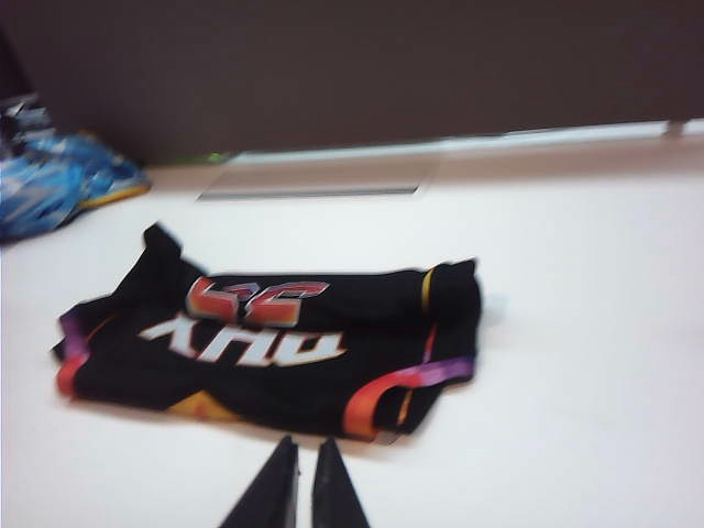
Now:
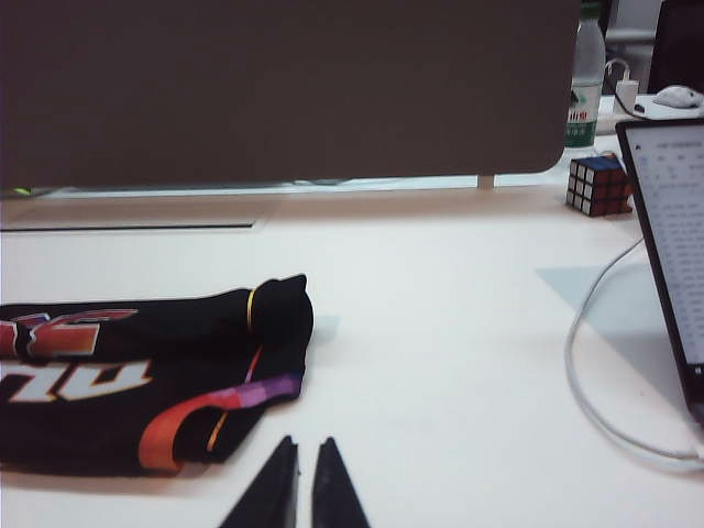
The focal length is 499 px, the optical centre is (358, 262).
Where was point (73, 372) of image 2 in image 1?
[281, 340]
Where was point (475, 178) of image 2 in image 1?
[657, 126]
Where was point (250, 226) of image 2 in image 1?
[414, 190]
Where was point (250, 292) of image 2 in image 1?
[423, 275]
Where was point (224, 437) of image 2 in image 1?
[411, 412]
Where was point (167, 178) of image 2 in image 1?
[333, 142]
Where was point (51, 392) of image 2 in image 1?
[266, 357]
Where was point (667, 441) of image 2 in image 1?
out of view
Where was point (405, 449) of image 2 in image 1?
[579, 442]
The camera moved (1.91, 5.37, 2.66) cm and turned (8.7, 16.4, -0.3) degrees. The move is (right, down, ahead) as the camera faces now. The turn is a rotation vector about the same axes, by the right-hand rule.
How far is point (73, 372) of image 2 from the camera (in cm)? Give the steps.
In image 1: (281, 340)
Lens distortion: small
With the camera's turn undone = (281, 340) rotated by (-8.7, -16.4, 0.3) degrees = (116, 431)
Parallax in y = 431 - 372 = 59 px
Pixels from centre = 431 - 262 = 169 px
Depth = (focal length × move down - pixels from centre × move ahead) / parallax = (499 × 5.37 - 169 × 2.66) / 59 = (2679.63 - 449.54) / 59 = 2230.09 / 59 = 37.8 cm
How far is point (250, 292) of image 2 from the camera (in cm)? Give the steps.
In image 1: (423, 275)
Lens distortion: small
With the camera's turn undone = (423, 275) rotated by (-8.7, -16.4, 0.3) degrees = (278, 352)
Parallax in y = 352 - 292 = 60 px
Pixels from centre = 352 - 262 = 90 px
Depth = (focal length × move down - pixels from centre × move ahead) / parallax = (499 × 5.37 - 90 × 2.66) / 60 = (2679.63 - 239.4) / 60 = 2440.23 / 60 = 40.7 cm
